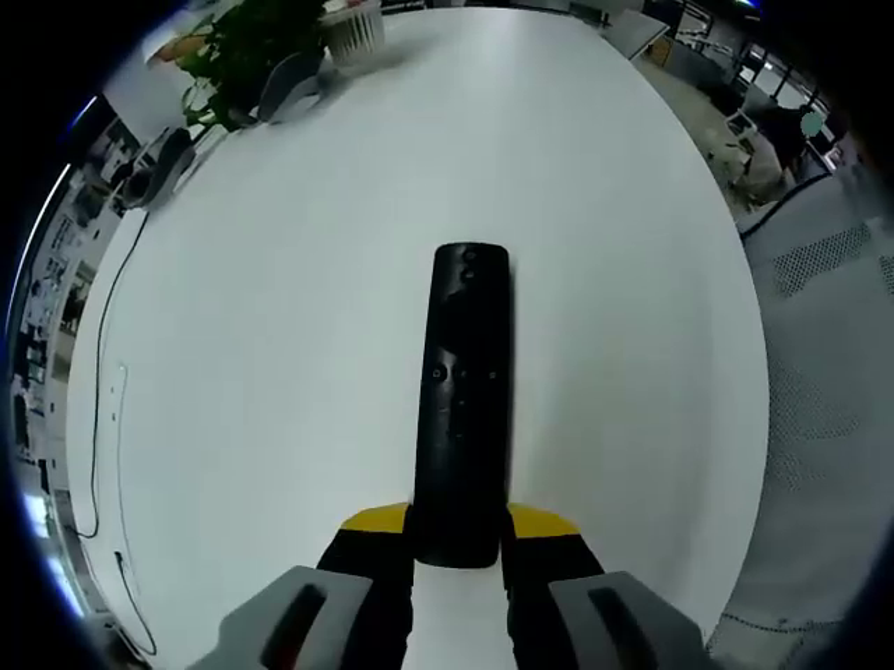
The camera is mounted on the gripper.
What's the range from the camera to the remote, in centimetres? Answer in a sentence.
It's 11.4 centimetres away.
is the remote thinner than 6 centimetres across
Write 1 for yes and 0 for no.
1
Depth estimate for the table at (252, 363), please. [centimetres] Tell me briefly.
Estimated at 14.5 centimetres.
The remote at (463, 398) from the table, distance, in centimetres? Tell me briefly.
Roughly 13.1 centimetres in a straight line.
